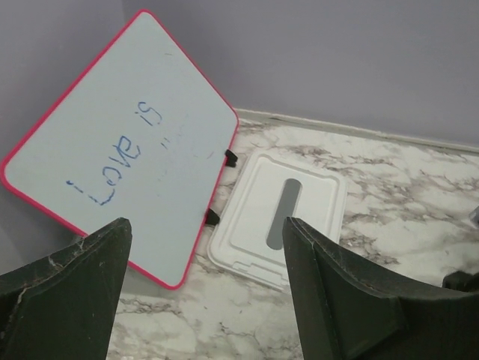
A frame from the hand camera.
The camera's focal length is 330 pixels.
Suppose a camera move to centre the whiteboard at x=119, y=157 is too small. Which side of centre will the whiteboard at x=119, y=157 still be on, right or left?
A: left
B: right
A
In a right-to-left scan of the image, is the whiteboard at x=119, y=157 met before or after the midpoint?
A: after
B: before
A
